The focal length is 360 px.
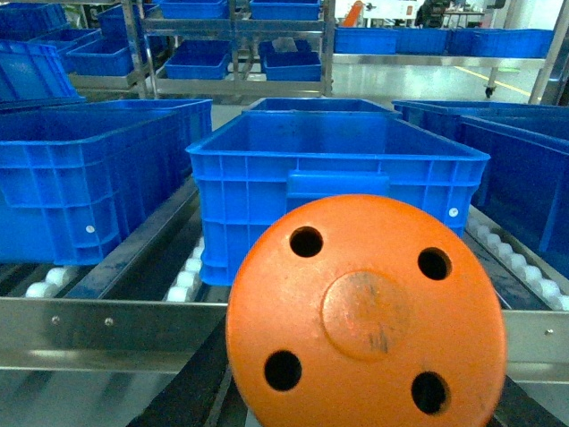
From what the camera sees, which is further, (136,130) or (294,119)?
(294,119)

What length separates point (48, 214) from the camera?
0.441 metres

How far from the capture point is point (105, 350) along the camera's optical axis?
0.396 metres

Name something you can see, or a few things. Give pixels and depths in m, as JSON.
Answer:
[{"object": "orange cap", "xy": [365, 312], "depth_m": 0.075}]

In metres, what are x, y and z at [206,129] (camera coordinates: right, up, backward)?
(-0.247, 0.265, -1.136)

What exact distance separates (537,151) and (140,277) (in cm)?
58.5

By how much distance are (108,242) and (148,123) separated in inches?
8.99

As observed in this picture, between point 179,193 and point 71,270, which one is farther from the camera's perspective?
point 179,193

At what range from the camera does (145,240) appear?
1.646 ft

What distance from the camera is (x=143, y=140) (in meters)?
0.589

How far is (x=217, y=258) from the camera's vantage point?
1.365 feet

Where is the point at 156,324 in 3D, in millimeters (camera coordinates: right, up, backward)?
(-136, -118, -377)

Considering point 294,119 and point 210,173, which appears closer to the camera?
point 210,173

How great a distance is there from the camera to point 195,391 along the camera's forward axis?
0.069m

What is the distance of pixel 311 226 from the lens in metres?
0.081

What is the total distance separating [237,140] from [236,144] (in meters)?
0.016

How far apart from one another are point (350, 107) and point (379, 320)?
1200 mm

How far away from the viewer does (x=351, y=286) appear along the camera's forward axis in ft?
0.251
